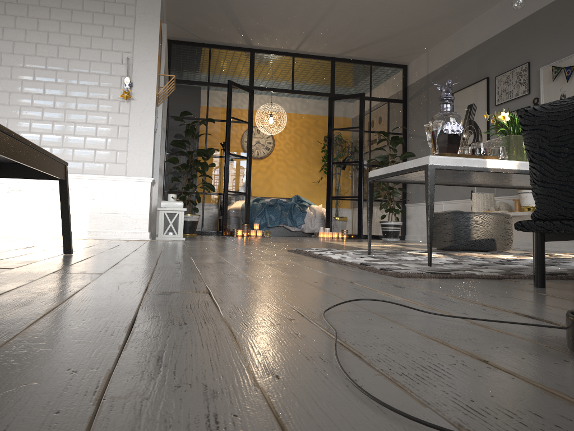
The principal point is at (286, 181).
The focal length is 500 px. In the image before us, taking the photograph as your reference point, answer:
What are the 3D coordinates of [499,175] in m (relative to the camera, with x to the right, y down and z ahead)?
(1.07, -0.03, 2.51)

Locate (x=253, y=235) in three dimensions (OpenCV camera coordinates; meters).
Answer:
(-0.49, 0.81, 7.35)

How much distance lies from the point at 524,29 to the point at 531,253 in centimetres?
323

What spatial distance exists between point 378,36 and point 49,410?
24.4 ft

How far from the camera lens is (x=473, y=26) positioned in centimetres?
668

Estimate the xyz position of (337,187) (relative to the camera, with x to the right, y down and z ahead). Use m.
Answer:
(0.82, 0.10, 7.98)

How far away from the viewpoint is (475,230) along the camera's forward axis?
4167mm

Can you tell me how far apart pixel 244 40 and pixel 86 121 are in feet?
11.8

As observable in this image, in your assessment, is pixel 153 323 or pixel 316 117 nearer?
pixel 153 323

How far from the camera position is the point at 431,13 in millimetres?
6502

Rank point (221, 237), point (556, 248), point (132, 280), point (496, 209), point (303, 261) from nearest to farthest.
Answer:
1. point (132, 280)
2. point (303, 261)
3. point (556, 248)
4. point (496, 209)
5. point (221, 237)

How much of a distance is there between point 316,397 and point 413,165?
6.44 ft

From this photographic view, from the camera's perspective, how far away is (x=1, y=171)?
7.86 ft

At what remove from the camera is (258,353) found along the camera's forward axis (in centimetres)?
68

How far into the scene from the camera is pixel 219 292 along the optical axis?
127cm

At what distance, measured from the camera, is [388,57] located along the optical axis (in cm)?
821

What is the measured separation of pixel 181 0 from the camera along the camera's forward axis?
6321 millimetres

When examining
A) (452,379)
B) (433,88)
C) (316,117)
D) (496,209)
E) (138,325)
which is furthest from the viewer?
(316,117)

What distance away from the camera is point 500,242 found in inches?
165

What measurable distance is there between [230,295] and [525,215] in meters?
4.67

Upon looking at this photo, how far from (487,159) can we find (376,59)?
6349mm

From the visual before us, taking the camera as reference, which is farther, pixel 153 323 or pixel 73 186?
pixel 73 186

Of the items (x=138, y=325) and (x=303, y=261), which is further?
(x=303, y=261)
